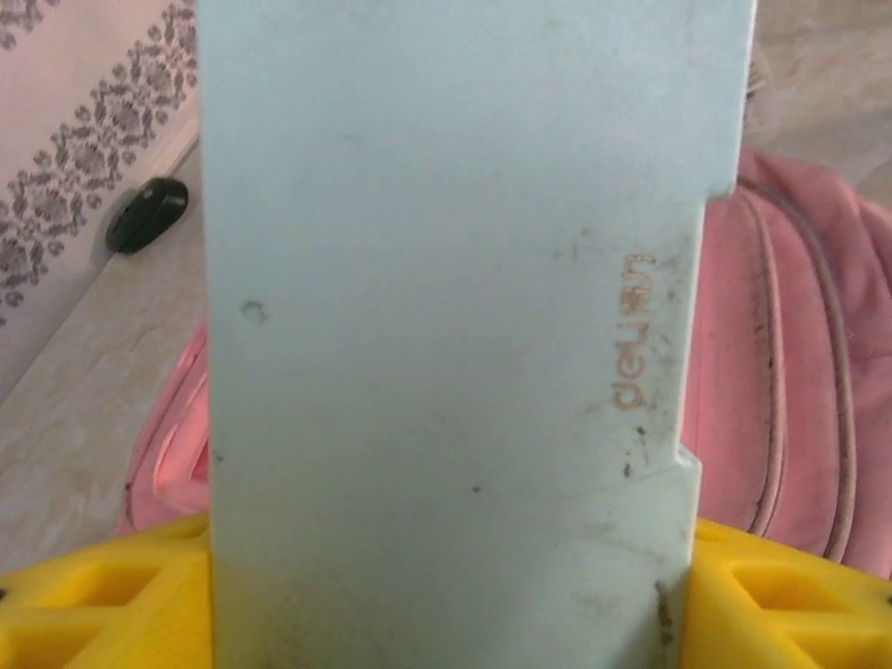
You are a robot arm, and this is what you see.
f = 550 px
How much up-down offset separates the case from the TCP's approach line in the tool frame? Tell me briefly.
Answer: Move 4.4 centimeters up.
